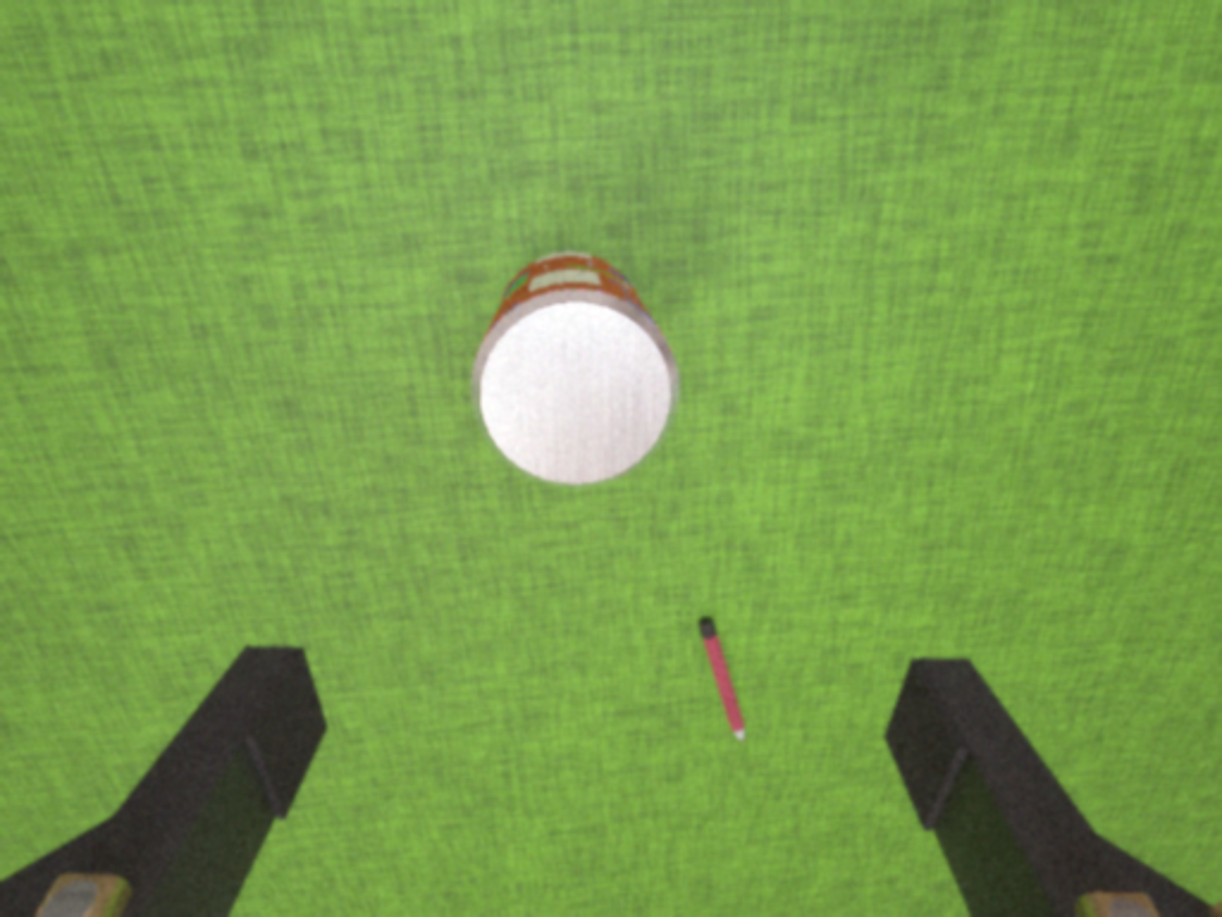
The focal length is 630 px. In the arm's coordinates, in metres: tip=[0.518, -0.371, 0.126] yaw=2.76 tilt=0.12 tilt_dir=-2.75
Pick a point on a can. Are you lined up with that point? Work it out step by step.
Can: pixel (574, 373)
Where the gripper would land: (579, 404)
Error right in the picture ≈ -0.001 m
Error up in the picture ≈ 0.011 m
Picture right, in the arm's axes = (cos(yaw), sin(yaw)) = (cos(2.76), sin(2.76)) = (-0.928, 0.372)
Picture up, in the arm's axes = (-sin(yaw), cos(yaw)) = (-0.372, -0.928)
Move = error right * picture right + error up * picture up = -0.001 * (-0.928, 0.372) + 0.011 * (-0.372, -0.928) = (-0.003, -0.011) m
New position = tip + move = (0.518, -0.371) + (-0.003, -0.011) = (0.515, -0.382) m
Distance to move = sqrt((-0.003)^2 + (-0.011)^2) = 0.011 m
Lined up (within 0.02 m)? 0.011 < 0.02, so yes
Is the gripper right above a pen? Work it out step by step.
Pen: pixel (721, 674)
Where the gripper would land: (579, 404)
Error right in the picture ≈ 0.096 m
Error up in the picture ≈ -0.224 m
Picture right, in the arm's axes = (cos(yaw), sin(yaw)) = (cos(2.76), sin(2.76)) = (-0.928, 0.372)
Picture up, in the arm's axes = (-sin(yaw), cos(yaw)) = (-0.372, -0.928)
Move = error right * picture right + error up * picture up = 0.096 * (-0.928, 0.372) + (-0.224) * (-0.372, -0.928) = (-0.006, 0.244) m
New position = tip + move = (0.518, -0.371) + (-0.006, 0.244) = (0.512, -0.127) m
Distance to move = sqrt((-0.006)^2 + 0.244^2) = 0.244 m
Lined up (within 0.02 m)? 0.244 >= 0.02, so no
